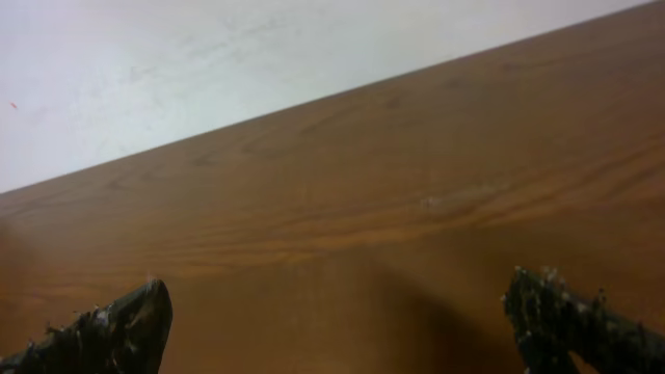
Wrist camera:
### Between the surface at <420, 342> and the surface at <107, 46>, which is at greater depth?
The surface at <107, 46>.

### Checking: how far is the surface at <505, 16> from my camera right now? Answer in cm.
48.6 cm.

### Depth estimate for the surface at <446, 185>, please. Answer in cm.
34.2 cm.

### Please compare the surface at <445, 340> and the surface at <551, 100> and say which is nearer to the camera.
The surface at <445, 340>.

